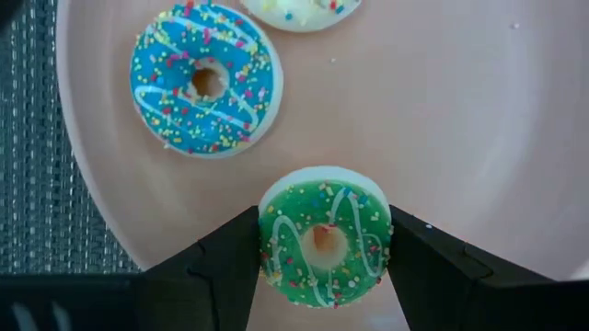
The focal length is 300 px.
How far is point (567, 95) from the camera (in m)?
0.097
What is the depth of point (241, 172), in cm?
9.7
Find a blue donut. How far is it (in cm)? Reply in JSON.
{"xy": [201, 37], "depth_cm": 7.8}
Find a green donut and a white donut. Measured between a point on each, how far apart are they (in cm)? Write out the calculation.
Green donut: pixel (326, 228), depth ~ 8.5 cm
White donut: pixel (293, 15), depth ~ 8.3 cm
Offset in the image plane ~ 6.1 cm
Depth offset = 8.5 - 8.3 = 0.2 cm
Straight-line distance = sqrt(offset in the image plane**2 + depth offset**2) = sqrt(6.1**2 + 0.2**2) = 6.1 cm
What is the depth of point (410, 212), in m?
0.103
